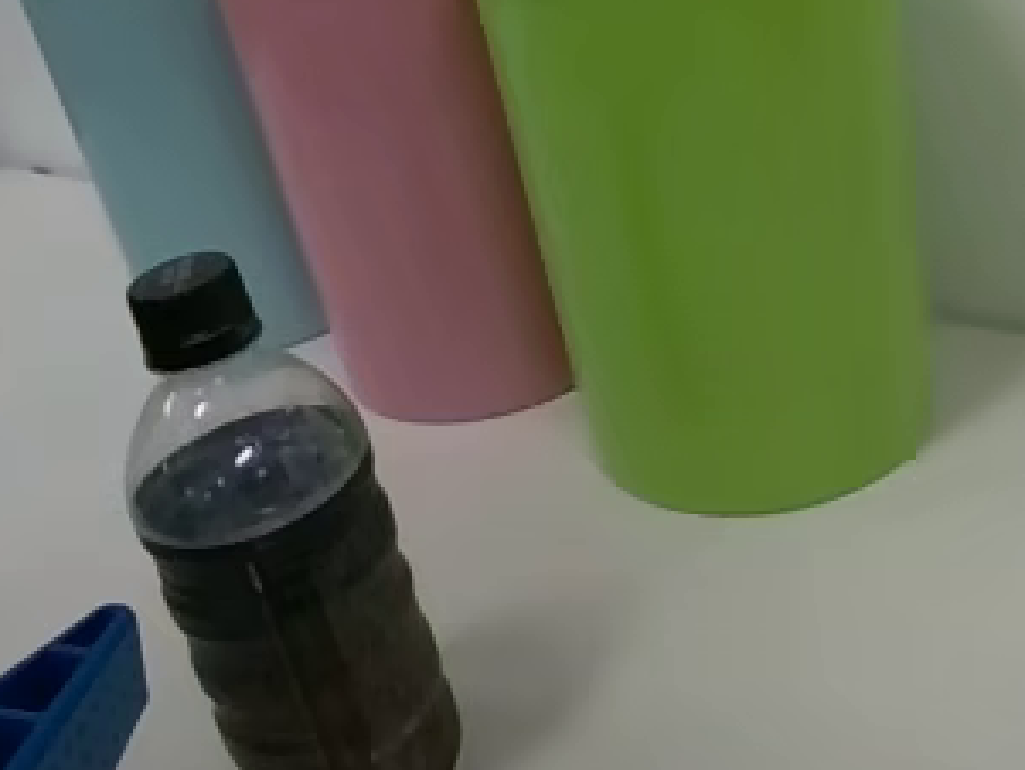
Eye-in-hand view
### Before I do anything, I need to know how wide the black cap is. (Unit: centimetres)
3.0

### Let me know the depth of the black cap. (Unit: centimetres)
35.1

